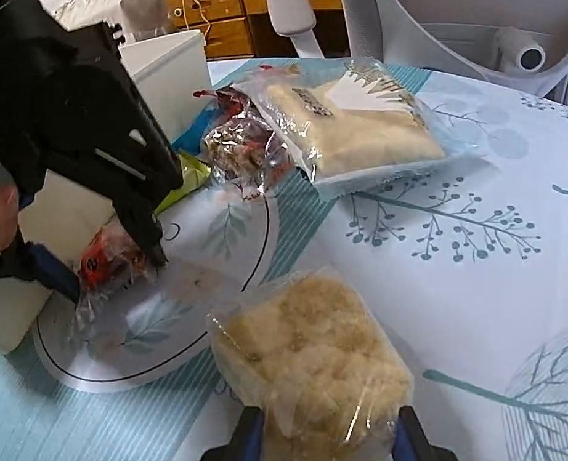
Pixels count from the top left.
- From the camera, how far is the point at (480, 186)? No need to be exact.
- 227 millimeters from the camera.
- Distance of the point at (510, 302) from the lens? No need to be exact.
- It's roughly 166 millimeters from the lens.
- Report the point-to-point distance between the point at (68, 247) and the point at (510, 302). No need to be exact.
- My estimate is 292 millimeters.
